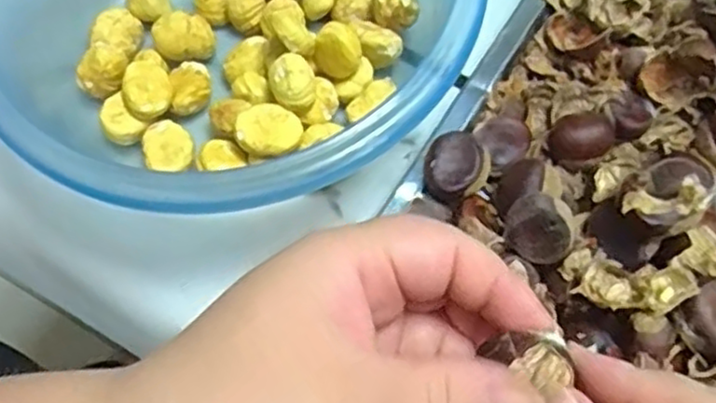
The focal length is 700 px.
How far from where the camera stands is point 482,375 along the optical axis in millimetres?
190

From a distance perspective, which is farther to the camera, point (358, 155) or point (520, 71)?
point (520, 71)

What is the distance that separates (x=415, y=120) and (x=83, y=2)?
22.2 centimetres

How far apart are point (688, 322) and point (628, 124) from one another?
0.311 feet

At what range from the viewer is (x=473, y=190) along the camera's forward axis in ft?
0.97

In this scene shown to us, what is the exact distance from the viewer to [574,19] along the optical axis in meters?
0.34

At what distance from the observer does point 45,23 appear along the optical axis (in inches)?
14.83

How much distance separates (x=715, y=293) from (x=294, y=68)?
0.639 ft

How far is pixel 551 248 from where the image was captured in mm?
285

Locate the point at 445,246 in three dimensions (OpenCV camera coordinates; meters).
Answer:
(0.027, 0.014, 0.214)

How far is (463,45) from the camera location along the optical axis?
272mm

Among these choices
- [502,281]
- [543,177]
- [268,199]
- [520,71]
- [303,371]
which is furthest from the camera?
[520,71]

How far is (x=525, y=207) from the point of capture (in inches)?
10.92

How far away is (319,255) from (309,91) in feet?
0.41

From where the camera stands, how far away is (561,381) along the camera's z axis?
0.20m

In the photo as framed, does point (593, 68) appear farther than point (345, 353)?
Yes

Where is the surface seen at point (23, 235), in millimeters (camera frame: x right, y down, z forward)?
(-162, 16, 339)

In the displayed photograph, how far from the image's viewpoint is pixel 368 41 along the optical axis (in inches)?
13.02

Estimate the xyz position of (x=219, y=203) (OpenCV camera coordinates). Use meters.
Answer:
(-0.050, 0.001, 0.254)

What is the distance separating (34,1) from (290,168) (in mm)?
224

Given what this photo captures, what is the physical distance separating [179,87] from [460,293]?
0.612ft

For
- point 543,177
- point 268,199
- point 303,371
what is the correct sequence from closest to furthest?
point 303,371 < point 268,199 < point 543,177

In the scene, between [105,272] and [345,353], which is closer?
[345,353]
